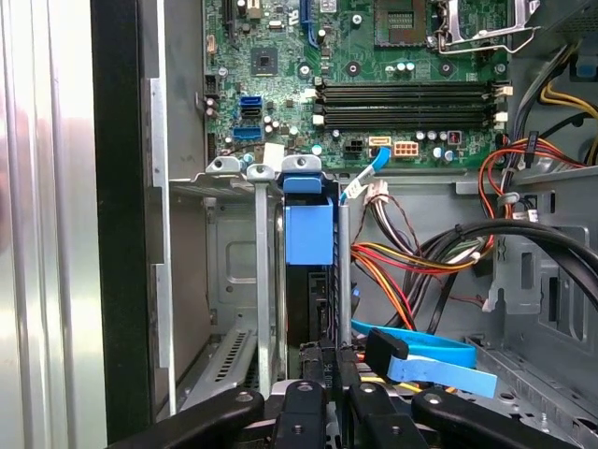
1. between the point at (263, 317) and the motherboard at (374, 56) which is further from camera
motherboard at (374, 56)
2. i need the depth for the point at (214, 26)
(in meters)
0.302
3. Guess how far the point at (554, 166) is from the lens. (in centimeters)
26.6
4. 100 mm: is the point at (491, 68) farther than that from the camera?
yep
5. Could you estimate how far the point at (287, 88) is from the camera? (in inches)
12.0
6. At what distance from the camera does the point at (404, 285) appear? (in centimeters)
27.4
